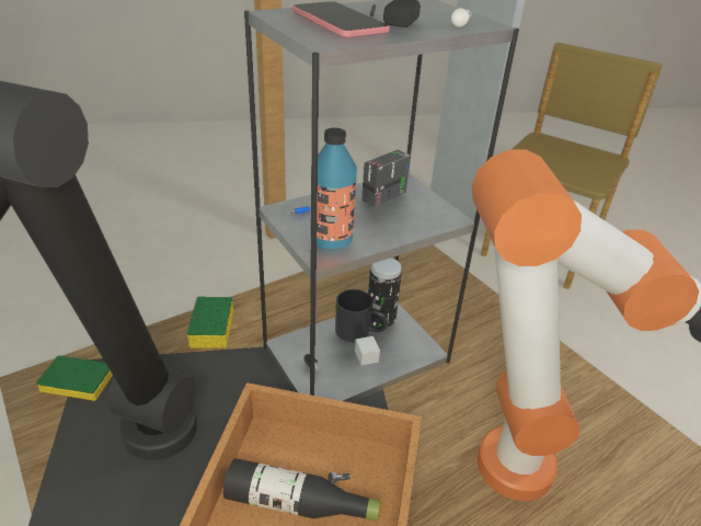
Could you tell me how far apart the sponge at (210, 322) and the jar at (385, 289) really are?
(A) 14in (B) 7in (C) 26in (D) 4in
(A) 14in
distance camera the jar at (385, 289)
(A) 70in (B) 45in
(B) 45in
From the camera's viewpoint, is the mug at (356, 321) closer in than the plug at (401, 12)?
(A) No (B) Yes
(A) No
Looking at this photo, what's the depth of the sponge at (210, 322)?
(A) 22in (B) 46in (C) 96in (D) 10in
(B) 46in
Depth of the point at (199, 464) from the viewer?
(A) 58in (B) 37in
(B) 37in
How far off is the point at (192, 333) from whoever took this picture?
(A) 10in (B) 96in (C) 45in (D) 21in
(C) 45in
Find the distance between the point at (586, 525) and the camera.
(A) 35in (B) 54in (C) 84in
(A) 35in
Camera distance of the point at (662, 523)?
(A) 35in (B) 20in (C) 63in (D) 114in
(A) 35in
